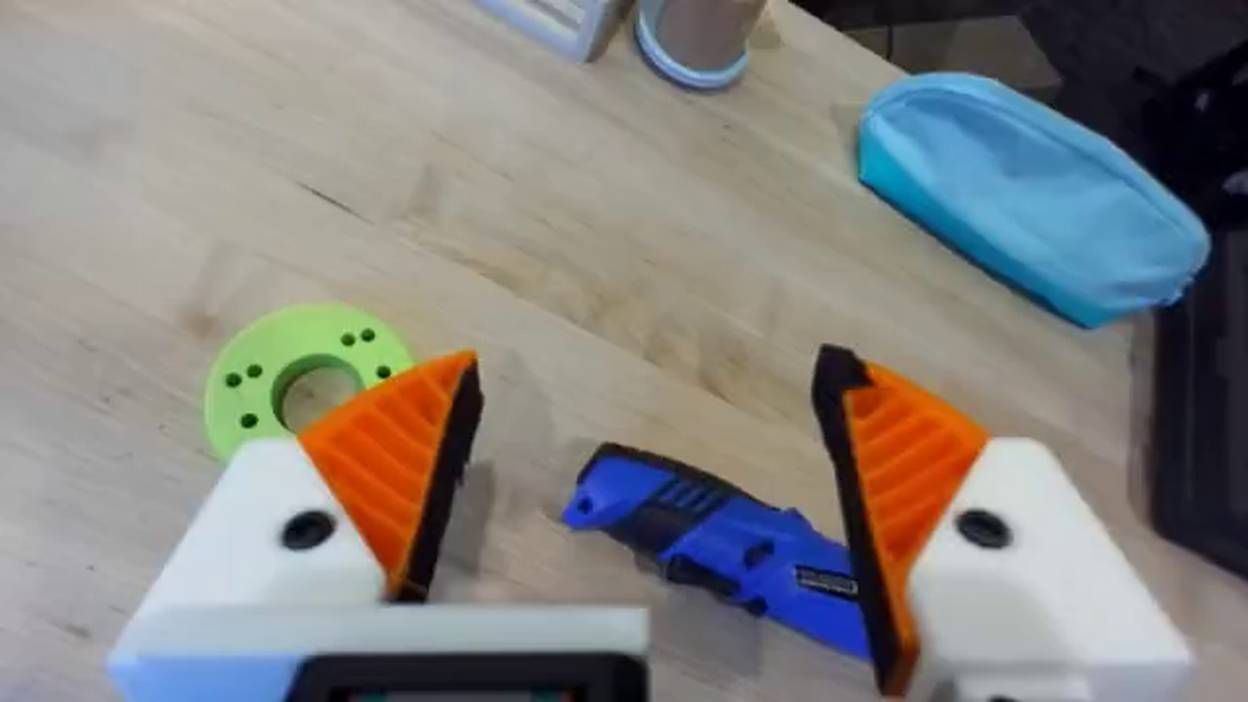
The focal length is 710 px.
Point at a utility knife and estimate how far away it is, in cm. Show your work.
Position in the image: (734, 546)
Endpoints: (714, 593), (753, 497)
Size in pixels = √((753 - 714)² + (593 - 497)²) = 104 px
True size ≈ 4.7 cm
Depth = focal length × true size / size in pixels = 710 × 4.7 / 104 = 32.1 cm
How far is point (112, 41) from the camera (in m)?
0.355
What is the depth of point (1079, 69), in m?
2.123
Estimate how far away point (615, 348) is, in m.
0.383
